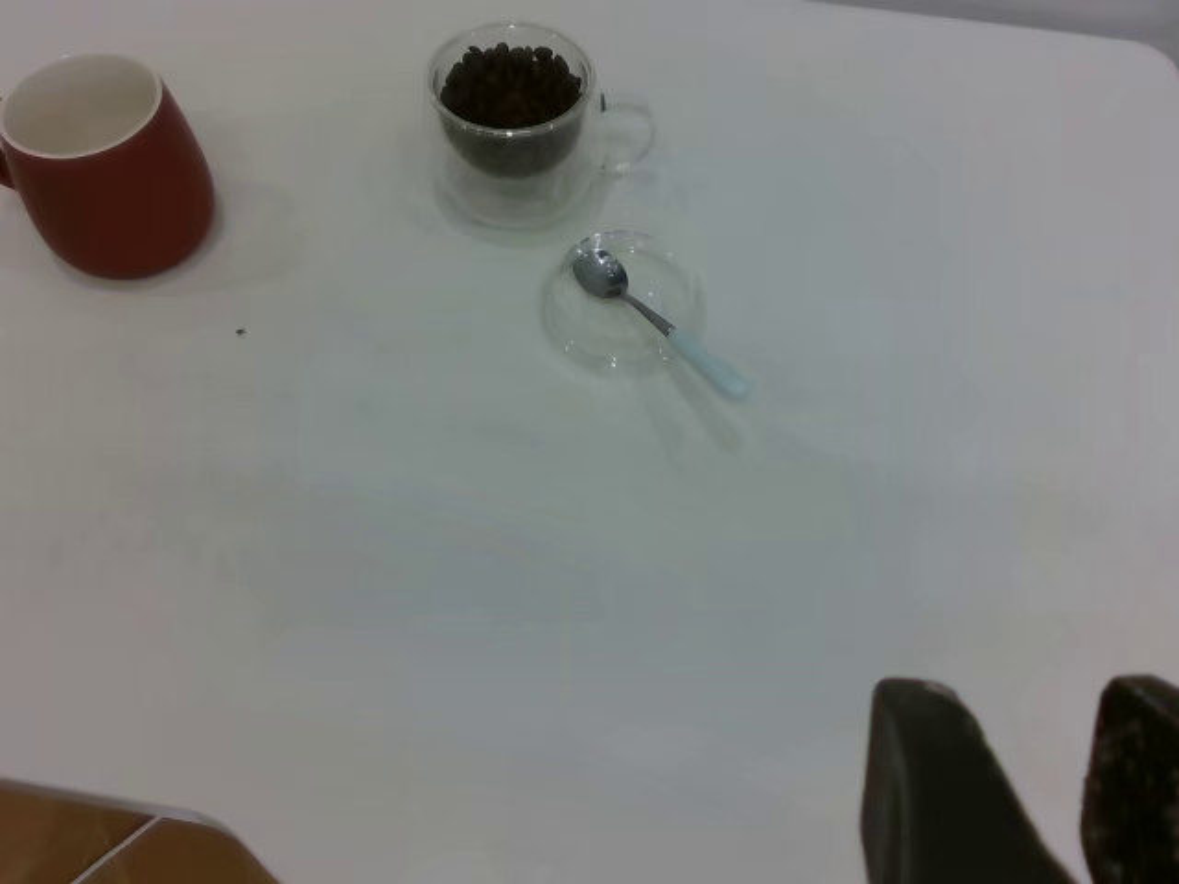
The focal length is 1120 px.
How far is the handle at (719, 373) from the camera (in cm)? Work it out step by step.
Physical size ≈ 5.3 cm
Edge pixels: (672, 330), (746, 397)
Size in the image = √((746 - 672)² + (397 - 330)²) = 100 px
Depth = focal length · physical size / size in the image = 1120 · 5.3 / 100 = 59.4 cm
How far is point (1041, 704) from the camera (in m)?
0.48
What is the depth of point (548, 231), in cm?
61.7
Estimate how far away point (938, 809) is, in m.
0.10
